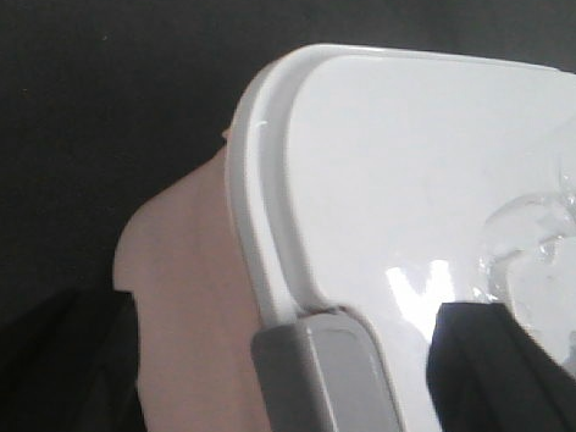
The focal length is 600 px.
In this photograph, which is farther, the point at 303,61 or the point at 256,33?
the point at 256,33

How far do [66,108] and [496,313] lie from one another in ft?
0.814

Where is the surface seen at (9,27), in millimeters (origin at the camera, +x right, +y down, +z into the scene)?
(-131, -89, 282)

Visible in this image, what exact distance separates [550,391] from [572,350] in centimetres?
20.0

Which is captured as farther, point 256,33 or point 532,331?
point 256,33

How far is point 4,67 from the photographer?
27.6 cm

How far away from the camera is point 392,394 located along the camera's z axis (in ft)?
0.580

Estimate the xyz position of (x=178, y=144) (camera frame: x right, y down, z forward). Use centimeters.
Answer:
(-6.1, -4.0, 33.1)

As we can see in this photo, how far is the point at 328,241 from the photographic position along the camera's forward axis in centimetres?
17.5

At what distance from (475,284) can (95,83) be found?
209mm

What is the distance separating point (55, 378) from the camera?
0.082 metres

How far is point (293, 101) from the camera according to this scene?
0.180 m

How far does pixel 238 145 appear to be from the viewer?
171 mm

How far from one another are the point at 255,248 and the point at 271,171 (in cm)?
2.3

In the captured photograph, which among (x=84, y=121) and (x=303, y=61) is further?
(x=84, y=121)

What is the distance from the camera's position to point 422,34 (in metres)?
0.523

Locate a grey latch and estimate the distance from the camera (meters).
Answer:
(327, 411), 0.157 meters

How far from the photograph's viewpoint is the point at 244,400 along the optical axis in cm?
20.1
